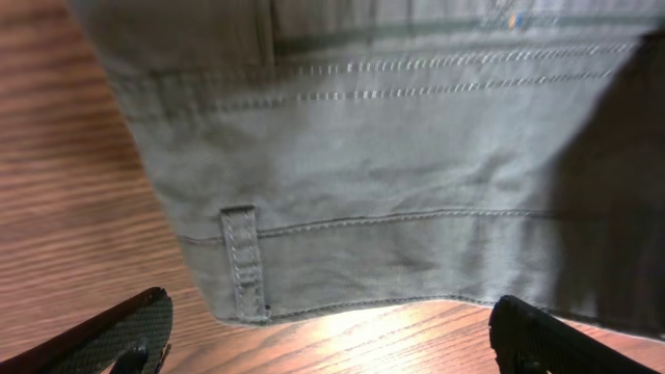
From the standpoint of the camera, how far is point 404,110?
11.7cm

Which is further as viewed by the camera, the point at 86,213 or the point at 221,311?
the point at 221,311

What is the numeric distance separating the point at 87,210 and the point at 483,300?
0.183 m

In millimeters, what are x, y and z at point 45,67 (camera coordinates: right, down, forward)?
(-84, -35, 97)

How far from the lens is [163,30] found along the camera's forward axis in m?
0.094

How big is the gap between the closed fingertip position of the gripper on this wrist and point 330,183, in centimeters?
4.8

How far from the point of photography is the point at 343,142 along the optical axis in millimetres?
119

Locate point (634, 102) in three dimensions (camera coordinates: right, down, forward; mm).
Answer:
(117, -33, 130)

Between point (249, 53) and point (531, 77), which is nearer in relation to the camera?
point (249, 53)

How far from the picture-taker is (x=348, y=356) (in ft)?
0.637

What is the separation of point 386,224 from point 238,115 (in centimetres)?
7.5

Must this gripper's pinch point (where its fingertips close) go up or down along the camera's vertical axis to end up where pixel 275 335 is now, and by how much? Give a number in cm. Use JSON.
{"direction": "down", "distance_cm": 4.3}

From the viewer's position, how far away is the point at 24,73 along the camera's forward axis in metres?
0.097

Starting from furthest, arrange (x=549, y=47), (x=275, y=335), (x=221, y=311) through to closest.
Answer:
(x=275, y=335)
(x=221, y=311)
(x=549, y=47)

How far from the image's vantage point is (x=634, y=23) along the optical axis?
4.51 inches

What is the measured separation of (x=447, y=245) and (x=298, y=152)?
3.31 inches

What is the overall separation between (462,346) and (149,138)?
0.204 metres

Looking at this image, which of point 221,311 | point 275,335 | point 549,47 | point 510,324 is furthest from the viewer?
point 275,335

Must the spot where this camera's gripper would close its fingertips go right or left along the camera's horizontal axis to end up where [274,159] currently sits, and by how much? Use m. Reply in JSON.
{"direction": "left", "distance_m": 0.020}

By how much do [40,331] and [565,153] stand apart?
0.795 ft

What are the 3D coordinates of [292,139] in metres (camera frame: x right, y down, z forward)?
(-0.014, -0.016, 0.116)

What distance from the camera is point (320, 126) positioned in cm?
11.5

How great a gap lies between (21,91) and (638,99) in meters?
0.213

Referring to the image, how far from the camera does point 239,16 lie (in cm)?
9.5

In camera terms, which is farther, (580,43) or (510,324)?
(580,43)

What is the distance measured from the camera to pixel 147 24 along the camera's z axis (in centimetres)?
9.3

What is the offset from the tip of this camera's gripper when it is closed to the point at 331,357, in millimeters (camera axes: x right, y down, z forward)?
(0, 64, 97)
